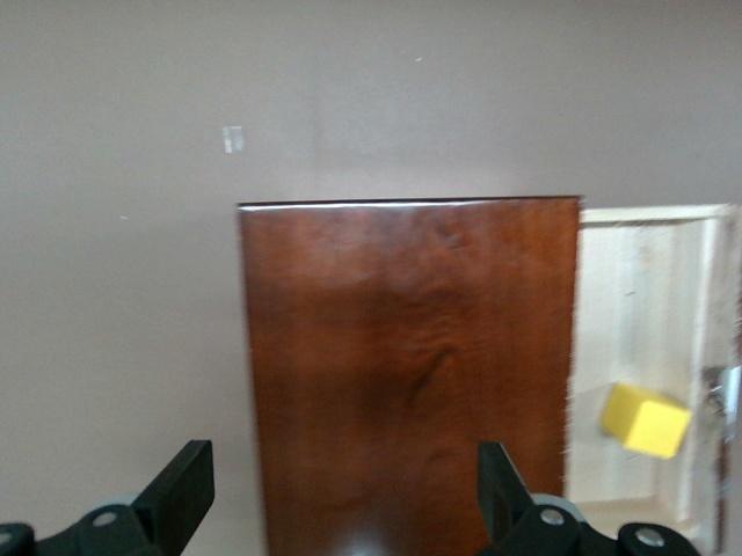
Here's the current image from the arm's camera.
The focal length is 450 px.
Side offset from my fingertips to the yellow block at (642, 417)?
Right 10.3 inches
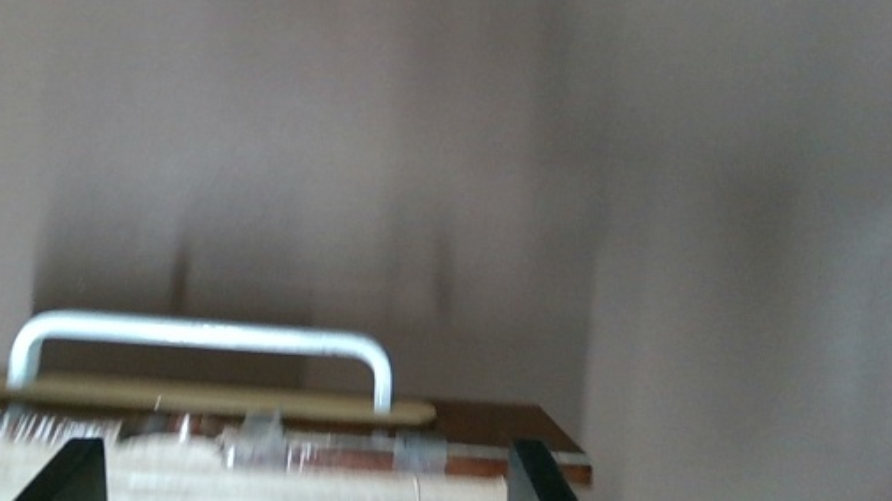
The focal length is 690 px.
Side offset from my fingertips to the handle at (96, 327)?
Left 5.0 inches
